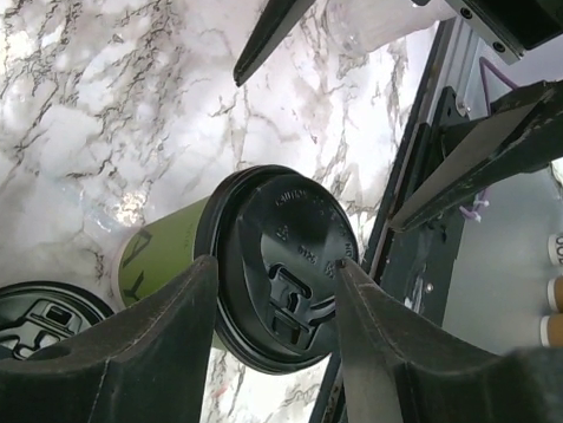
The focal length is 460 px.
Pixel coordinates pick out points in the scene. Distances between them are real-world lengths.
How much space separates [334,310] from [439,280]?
1.210 feet

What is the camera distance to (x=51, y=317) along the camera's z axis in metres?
0.230

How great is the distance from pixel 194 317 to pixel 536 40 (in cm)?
17.4

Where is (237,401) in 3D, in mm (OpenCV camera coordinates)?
(-29, 127, 311)

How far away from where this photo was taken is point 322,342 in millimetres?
192

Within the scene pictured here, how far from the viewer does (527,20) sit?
184mm

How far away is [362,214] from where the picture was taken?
1.459 feet

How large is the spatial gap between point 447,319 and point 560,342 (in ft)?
1.109

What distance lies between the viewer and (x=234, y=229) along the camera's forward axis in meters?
0.177

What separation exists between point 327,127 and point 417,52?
0.781ft

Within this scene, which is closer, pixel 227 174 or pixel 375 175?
pixel 227 174

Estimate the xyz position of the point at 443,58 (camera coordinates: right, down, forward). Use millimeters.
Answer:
(225, -212, 632)

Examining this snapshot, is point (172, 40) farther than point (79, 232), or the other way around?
point (172, 40)

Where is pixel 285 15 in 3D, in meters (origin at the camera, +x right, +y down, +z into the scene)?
(0.001, -0.069, 0.163)

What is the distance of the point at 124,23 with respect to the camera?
0.290m

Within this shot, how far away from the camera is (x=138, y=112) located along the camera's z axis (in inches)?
11.36

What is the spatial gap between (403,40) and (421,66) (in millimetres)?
46

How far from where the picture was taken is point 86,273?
25.2 centimetres

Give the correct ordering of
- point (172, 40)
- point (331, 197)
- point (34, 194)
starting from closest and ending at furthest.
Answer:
point (331, 197) → point (34, 194) → point (172, 40)

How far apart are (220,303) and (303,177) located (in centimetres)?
6.5

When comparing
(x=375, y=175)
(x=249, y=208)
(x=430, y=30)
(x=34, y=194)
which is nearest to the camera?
(x=249, y=208)

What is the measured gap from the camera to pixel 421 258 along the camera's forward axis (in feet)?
1.673

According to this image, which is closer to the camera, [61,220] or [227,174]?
[61,220]
